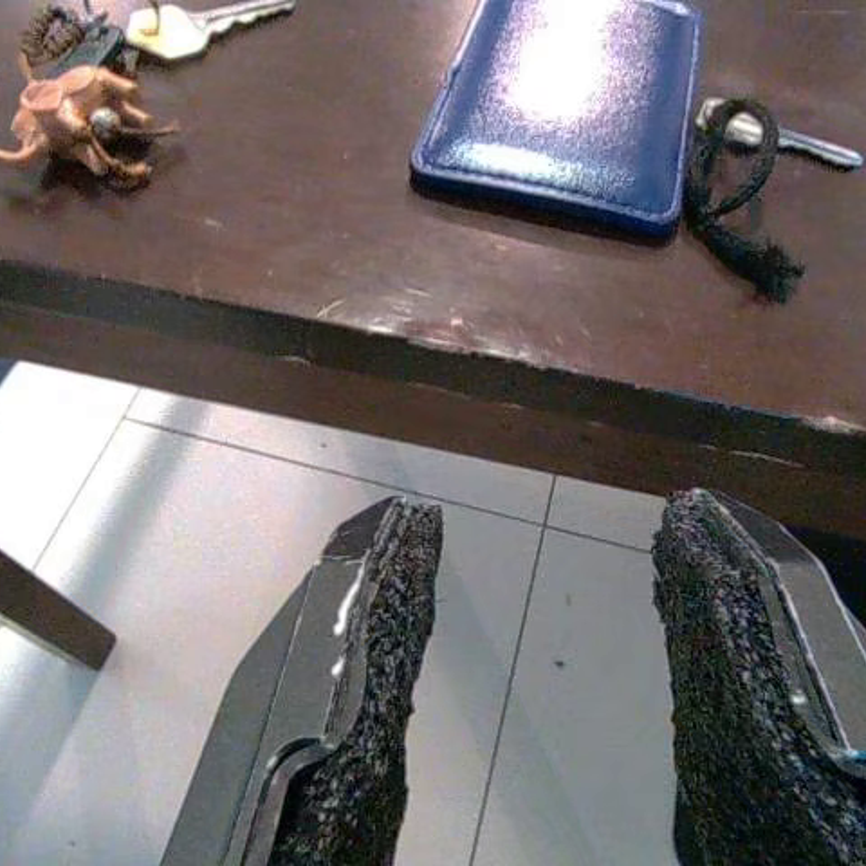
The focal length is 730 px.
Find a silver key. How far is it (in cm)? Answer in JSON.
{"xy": [744, 130], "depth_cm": 21.0}
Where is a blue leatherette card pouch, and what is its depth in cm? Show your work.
Location: (560, 112)
Opposite edges: (450, 71), (688, 123)
Size in the image = √((688 − 450)² + (123 − 71)²) = 244 px
True size ≈ 6.7 cm
Depth = focal length × true size ÷ size in the image = 730 × 6.7 ÷ 244 = 20.0 cm
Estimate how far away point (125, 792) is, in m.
0.728
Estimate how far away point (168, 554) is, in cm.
85.2
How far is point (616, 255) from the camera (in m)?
0.184
